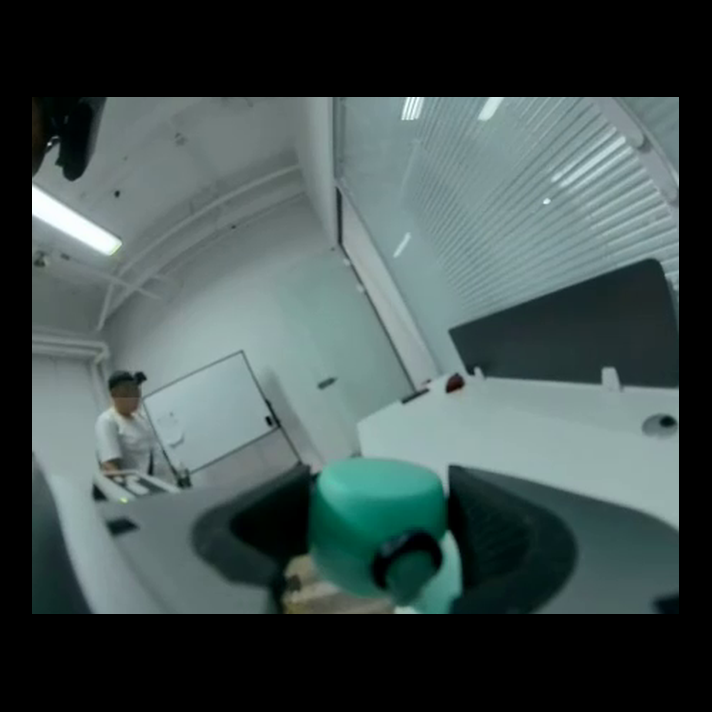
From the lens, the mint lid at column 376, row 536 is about 0.2 ft away.
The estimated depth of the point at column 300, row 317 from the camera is 7.7 ft.
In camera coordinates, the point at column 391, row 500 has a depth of 0.2 ft.
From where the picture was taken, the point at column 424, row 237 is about 2.8 ft away.
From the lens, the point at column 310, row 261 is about 7.8 ft away.
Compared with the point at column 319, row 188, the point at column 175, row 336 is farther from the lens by 2.0 ft.
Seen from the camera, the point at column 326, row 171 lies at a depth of 4.9 ft.
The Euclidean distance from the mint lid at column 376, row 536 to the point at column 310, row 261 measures 8.6 ft.
